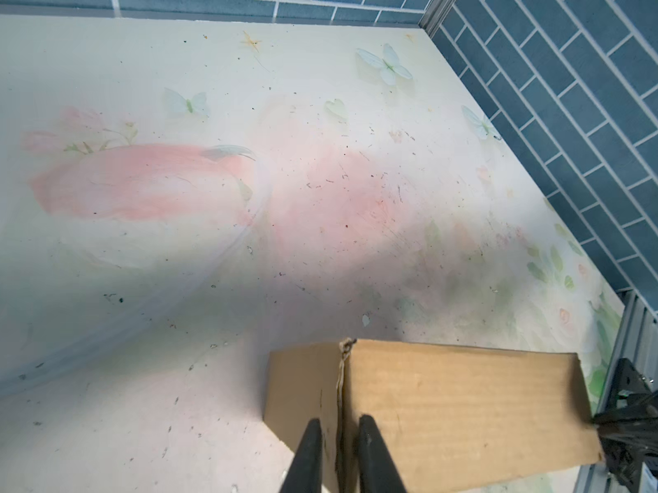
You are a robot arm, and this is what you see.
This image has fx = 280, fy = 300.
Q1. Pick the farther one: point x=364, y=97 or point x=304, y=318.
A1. point x=364, y=97

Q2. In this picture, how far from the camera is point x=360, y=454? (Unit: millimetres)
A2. 75 mm

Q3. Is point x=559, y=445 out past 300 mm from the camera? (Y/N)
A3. N

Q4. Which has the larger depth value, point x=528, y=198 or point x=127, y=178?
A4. point x=528, y=198

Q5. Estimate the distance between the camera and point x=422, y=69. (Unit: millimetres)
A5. 580 mm

